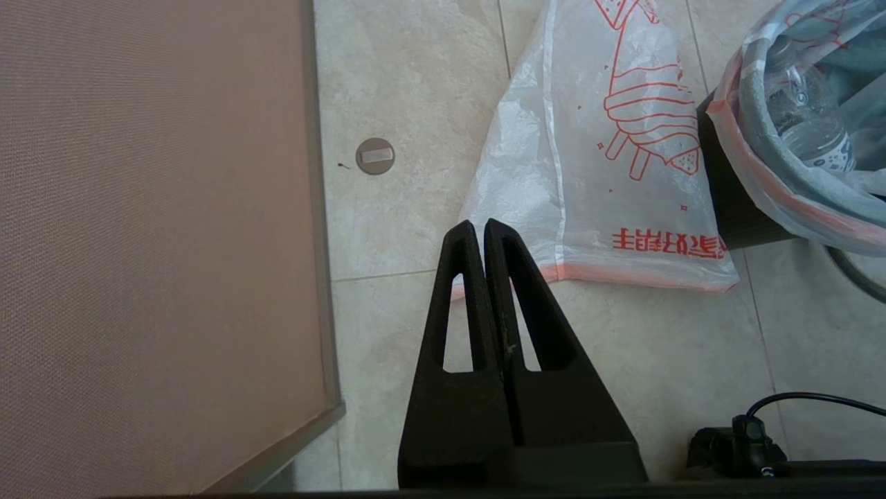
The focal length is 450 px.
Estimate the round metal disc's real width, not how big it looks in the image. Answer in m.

~0.058 m

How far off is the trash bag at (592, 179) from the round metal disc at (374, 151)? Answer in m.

~0.326 m

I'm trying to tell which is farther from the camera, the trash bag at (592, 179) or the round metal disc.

the round metal disc

